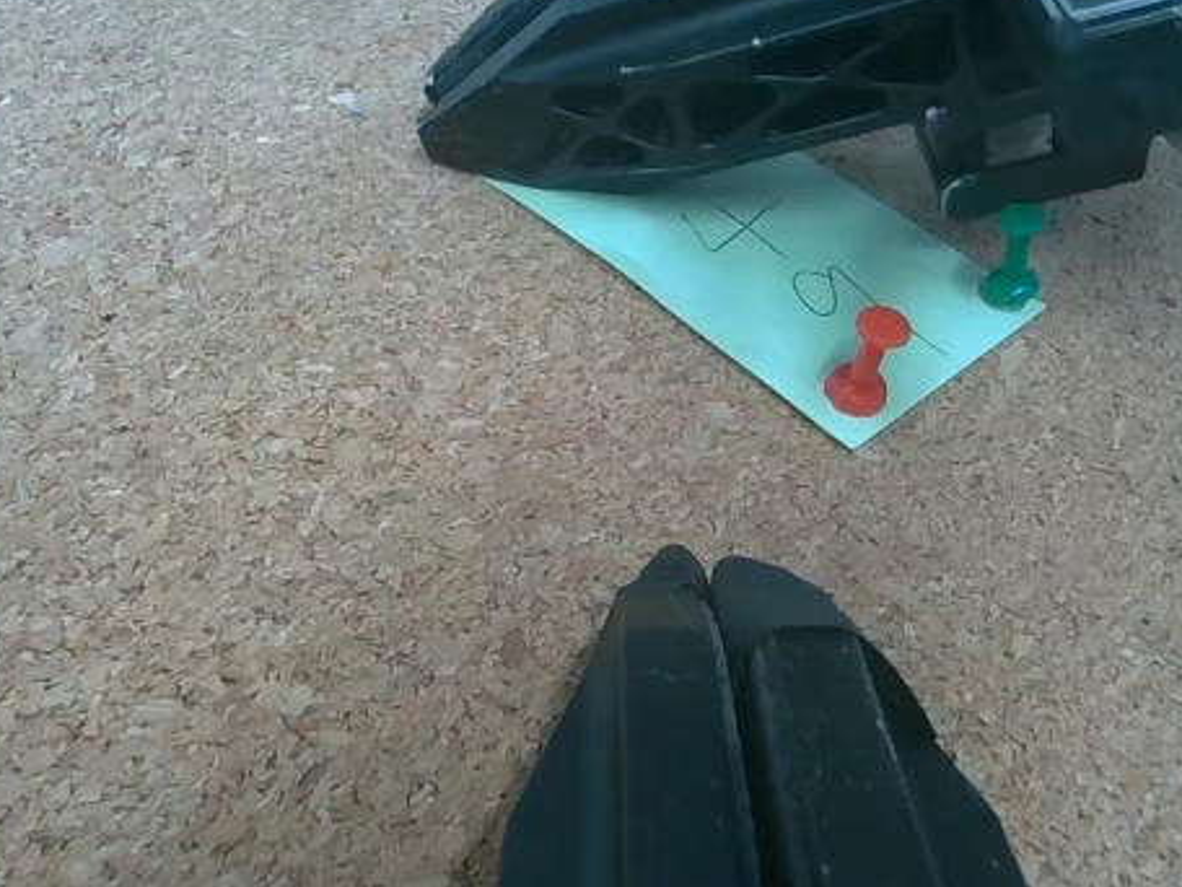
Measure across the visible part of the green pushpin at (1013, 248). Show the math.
Physical size: about 1.5 cm
Edge pixels: (1006, 310), (1019, 207)
Size in the image = sqrt((1019 - 1006)^2 + (310 - 207)^2) = 104 px
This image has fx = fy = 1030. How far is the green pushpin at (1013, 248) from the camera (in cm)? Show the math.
Depth = focal length * physical size / size in the image = 1030 * 1.5 / 104 = 14.9 cm
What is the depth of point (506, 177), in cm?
15.1
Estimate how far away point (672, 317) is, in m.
0.14
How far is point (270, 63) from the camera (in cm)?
16.4
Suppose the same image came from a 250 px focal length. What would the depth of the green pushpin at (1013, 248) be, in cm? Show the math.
Depth = focal length * physical size / size in the image = 250 * 1.5 / 104 = 3.6 cm
